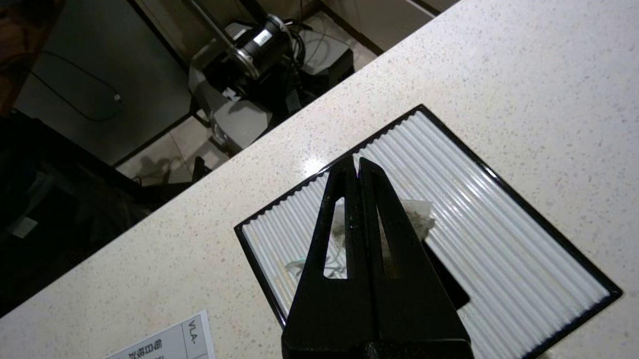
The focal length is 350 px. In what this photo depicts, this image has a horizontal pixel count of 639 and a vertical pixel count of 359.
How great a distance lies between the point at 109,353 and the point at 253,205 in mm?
199

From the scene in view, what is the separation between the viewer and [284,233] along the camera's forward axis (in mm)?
191

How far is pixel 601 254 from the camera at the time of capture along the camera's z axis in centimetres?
27.7

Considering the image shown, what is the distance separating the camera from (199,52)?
4.756ft

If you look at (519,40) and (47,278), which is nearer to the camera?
(519,40)

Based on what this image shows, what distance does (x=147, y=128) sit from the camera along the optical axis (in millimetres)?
1691

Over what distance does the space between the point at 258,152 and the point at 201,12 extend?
835mm

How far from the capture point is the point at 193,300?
1.149 feet

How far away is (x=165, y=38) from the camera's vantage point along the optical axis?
4.773 feet

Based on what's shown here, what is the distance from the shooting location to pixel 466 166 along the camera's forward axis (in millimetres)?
184

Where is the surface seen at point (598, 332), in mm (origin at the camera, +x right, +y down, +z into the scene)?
(210, 115, 256)

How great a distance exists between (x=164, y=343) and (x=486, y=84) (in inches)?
16.57

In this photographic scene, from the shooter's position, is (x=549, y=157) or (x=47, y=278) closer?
(x=549, y=157)

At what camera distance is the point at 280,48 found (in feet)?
3.64

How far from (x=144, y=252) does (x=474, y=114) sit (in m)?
0.39

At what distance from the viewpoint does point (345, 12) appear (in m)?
1.51

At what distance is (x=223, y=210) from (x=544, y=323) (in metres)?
0.32

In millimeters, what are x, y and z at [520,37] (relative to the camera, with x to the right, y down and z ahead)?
(227, -161, 395)

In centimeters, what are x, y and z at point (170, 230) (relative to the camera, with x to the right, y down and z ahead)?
(-16.7, 5.8, 39.9)

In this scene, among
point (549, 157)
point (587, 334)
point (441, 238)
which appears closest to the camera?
point (441, 238)

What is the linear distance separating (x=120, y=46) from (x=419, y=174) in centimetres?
153.1

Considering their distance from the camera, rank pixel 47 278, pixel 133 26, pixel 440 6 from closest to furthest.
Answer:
1. pixel 47 278
2. pixel 440 6
3. pixel 133 26

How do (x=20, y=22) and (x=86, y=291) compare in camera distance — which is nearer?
(x=86, y=291)
